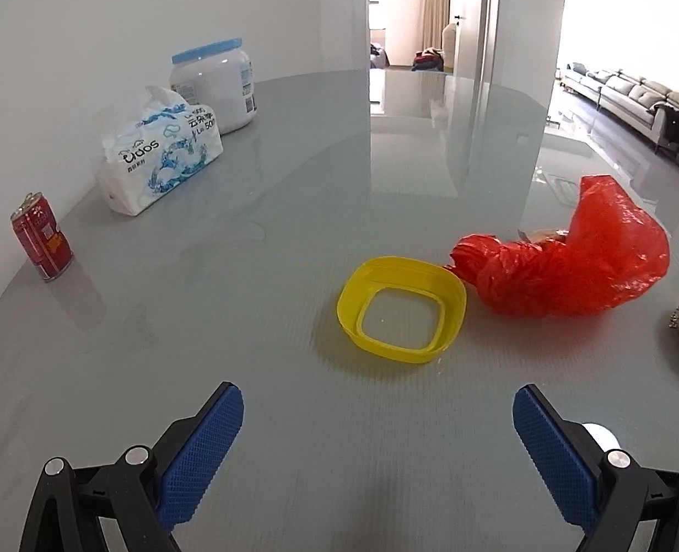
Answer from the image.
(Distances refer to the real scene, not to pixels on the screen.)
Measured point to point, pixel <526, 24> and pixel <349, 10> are 108.0 cm apart.
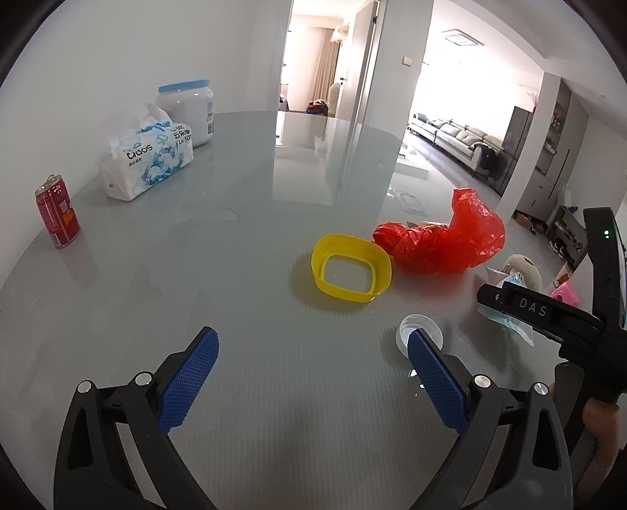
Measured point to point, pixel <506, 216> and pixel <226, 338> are 375.9 cm apart.
